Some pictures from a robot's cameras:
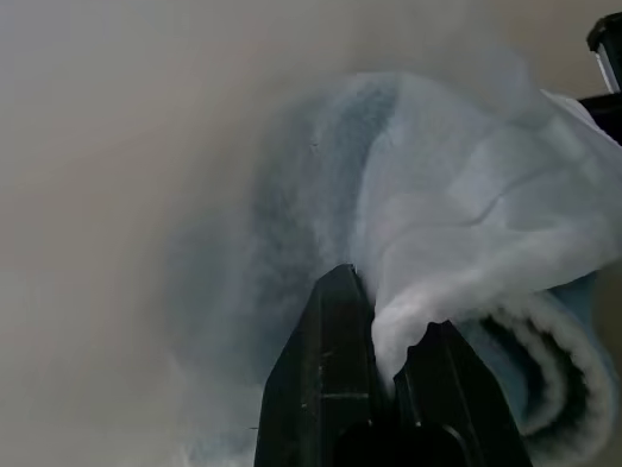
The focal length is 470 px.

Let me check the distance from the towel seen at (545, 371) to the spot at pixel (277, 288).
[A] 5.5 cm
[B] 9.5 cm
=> A
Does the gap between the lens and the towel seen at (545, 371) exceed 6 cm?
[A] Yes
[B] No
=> A
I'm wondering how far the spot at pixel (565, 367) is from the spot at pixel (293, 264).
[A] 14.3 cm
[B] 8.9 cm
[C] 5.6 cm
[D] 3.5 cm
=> C
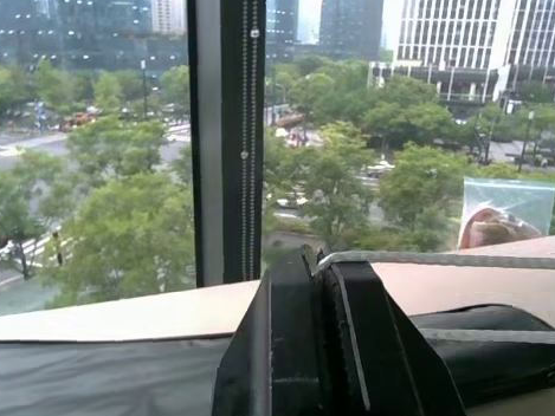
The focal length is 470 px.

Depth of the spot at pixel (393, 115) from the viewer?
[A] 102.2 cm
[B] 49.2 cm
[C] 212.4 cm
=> A
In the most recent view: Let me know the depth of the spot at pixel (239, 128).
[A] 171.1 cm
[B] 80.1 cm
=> B
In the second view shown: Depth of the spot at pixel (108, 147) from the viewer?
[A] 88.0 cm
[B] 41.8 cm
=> A
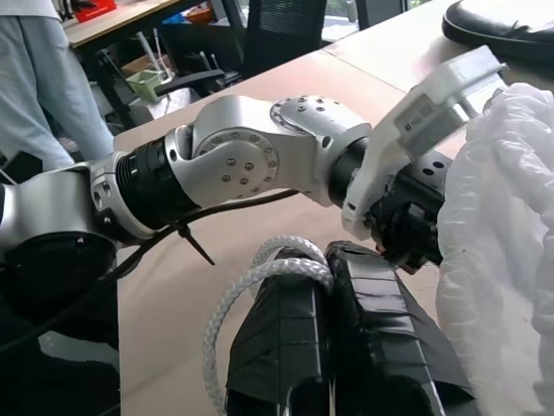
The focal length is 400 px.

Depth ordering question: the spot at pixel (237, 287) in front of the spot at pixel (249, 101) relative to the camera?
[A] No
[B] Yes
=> B
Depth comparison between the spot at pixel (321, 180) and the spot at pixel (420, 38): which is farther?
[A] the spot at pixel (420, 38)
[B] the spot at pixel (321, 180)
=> A
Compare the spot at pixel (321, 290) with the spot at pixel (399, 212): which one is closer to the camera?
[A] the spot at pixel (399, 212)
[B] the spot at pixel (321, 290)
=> B
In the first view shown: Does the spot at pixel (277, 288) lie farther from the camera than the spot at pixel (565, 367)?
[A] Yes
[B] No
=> A
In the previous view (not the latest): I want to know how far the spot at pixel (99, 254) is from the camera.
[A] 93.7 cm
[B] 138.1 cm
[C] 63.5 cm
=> A
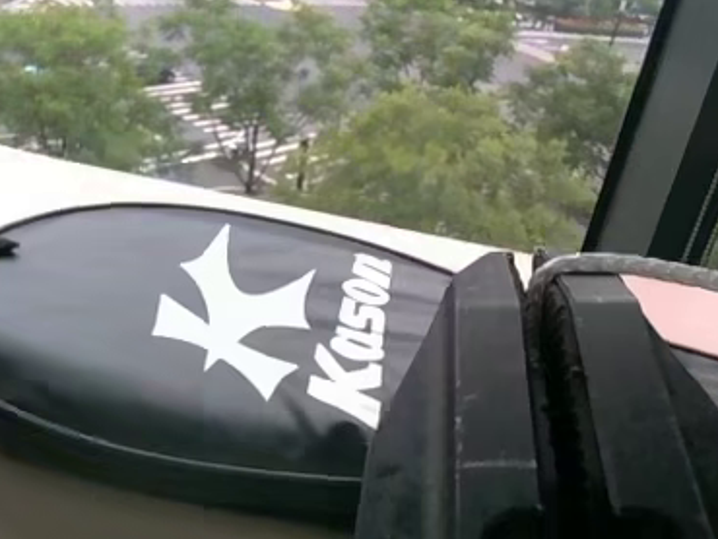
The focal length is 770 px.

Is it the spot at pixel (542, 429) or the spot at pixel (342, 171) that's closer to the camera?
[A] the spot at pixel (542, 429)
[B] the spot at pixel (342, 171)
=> A
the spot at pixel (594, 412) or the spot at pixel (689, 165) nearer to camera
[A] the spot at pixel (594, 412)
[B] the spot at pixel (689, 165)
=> A
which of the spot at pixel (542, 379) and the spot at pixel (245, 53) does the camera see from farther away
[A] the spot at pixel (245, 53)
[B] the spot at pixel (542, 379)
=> A
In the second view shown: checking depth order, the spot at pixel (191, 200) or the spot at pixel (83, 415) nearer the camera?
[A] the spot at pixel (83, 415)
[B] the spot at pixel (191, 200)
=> A
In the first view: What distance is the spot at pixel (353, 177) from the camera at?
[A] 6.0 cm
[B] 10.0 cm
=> B
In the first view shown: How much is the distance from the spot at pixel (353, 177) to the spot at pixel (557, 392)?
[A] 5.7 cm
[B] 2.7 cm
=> A
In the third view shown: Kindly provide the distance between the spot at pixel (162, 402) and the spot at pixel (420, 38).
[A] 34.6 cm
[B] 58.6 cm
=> B
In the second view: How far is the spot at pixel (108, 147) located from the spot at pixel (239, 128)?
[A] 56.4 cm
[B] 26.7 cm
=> B
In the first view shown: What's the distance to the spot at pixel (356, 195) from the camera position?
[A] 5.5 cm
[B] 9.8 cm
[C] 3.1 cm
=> B
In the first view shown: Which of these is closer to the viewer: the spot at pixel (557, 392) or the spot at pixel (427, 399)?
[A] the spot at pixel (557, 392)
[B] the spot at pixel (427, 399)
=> B
